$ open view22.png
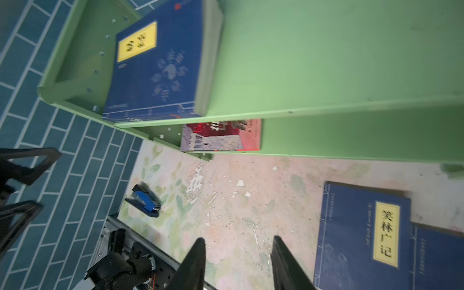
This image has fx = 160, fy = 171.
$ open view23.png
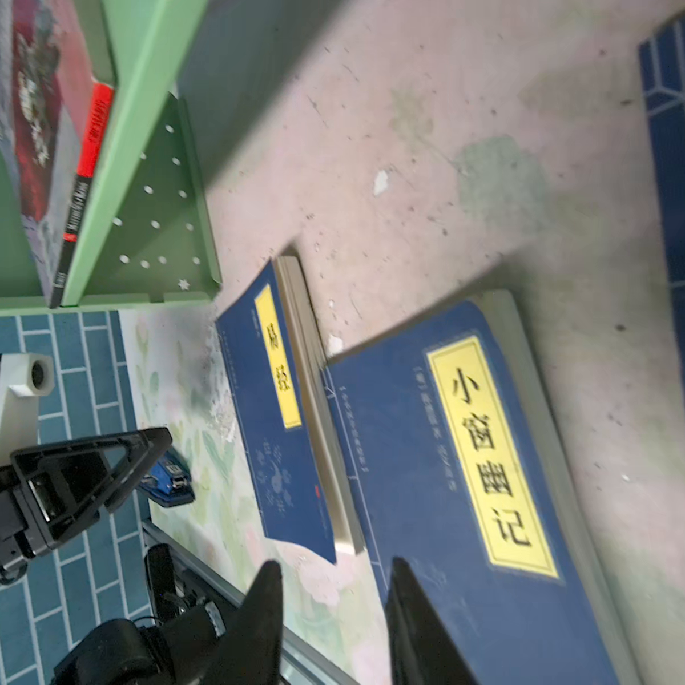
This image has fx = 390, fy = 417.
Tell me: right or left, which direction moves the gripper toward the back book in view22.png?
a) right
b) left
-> a
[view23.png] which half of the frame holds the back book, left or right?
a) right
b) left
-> b
